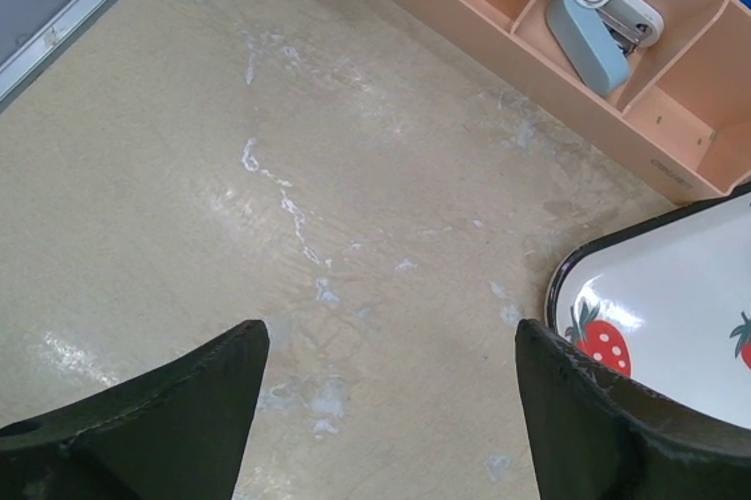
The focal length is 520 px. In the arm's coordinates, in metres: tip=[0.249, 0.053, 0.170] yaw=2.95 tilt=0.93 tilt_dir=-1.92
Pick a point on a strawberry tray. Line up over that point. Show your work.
Strawberry tray: pixel (692, 302)
Going straight down, the gripper lands at: (346, 309)
Error right in the picture ≈ 0.228 m
Error up in the picture ≈ 0.004 m
Picture right, in the arm's axes = (cos(yaw), sin(yaw)) = (cos(2.95), sin(2.95)) = (-0.982, 0.190)
Picture up, in the arm's axes = (-sin(yaw), cos(yaw)) = (-0.190, -0.982)
Move = error right × picture right + error up × picture up = 0.228 × (-0.982, 0.190) + 0.004 × (-0.190, -0.982) = (-0.225, 0.039) m
New position = tip + move = (0.249, 0.053) + (-0.225, 0.039) = (0.024, 0.092) m
Length of the move = √((-0.225)² + 0.039²) = 0.228 m
Already lined up (within 0.02 m)? 0.228 ≥ 0.02, so no
